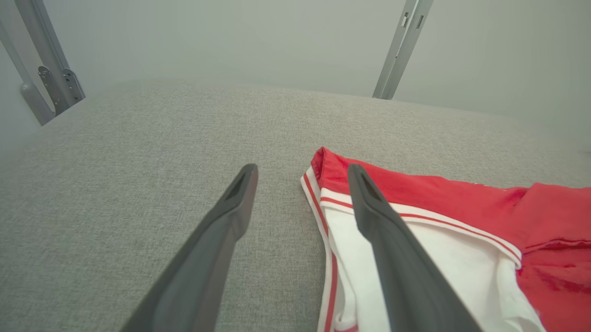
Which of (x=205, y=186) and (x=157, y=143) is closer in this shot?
(x=205, y=186)

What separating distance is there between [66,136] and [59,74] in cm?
64.9

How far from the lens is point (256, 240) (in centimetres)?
17.6

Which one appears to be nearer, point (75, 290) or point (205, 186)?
point (75, 290)

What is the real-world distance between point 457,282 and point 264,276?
0.133m

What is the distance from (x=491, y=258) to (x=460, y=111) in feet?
1.274

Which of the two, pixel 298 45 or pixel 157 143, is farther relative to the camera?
pixel 298 45

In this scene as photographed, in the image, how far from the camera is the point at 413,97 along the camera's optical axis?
0.786 metres

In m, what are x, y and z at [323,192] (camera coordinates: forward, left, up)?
(0.177, -0.021, -0.026)

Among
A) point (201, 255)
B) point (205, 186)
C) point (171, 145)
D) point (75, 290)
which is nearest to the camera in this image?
point (201, 255)

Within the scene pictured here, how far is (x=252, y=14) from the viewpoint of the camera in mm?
596

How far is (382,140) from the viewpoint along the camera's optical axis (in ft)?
0.986

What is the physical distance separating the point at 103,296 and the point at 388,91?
836 millimetres

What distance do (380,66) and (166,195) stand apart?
28.28 inches

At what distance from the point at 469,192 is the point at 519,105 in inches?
36.46

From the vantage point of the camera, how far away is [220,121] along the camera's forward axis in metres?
0.291

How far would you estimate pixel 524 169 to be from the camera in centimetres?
29.6

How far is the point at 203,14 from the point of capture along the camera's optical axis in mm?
589

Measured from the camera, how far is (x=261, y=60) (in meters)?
0.675

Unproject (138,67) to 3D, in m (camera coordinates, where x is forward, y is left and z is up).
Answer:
(0.662, 0.478, 0.278)

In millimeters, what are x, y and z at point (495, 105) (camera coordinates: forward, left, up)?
(805, -732, 197)

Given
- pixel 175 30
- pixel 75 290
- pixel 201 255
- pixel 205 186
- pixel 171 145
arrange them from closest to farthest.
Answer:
pixel 201 255 → pixel 75 290 → pixel 205 186 → pixel 171 145 → pixel 175 30

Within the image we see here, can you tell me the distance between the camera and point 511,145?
0.345 meters
